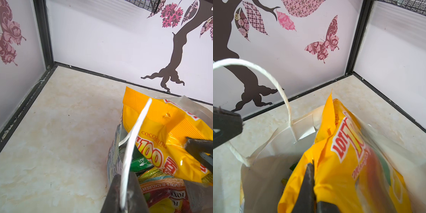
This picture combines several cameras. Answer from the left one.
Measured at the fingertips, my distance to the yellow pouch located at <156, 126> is 84 millimeters.
